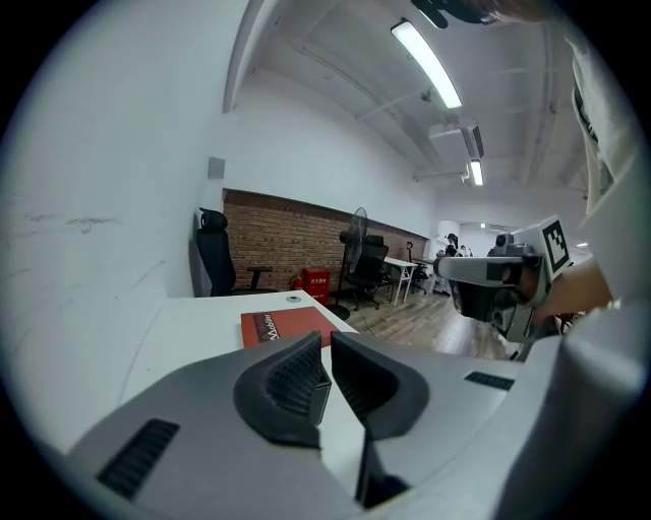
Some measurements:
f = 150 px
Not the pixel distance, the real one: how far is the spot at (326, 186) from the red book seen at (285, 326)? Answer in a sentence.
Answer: In the real scene, the spot at (326, 186) and the red book seen at (285, 326) are separated by 1.90 m, point to point.
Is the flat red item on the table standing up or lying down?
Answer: It is lying down flat on the table.
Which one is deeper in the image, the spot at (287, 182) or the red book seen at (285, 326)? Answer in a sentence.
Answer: In terms of distance to the camera, between the red book seen at (285, 326) and the spot at (287, 182) the larger belongs to the spot at (287, 182).
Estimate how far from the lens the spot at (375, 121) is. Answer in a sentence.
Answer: The camera is separated from the spot at (375, 121) by 1.97 m.
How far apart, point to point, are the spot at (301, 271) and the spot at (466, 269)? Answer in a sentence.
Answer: The distance separating the spot at (301, 271) and the spot at (466, 269) is roughly 2.05 m.
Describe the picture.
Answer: A fisheye view of an office-like room with a white table in front, black chairs, a standing fan, a brick-covered lower wall and another handheld device at the right.
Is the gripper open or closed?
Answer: Slightly open
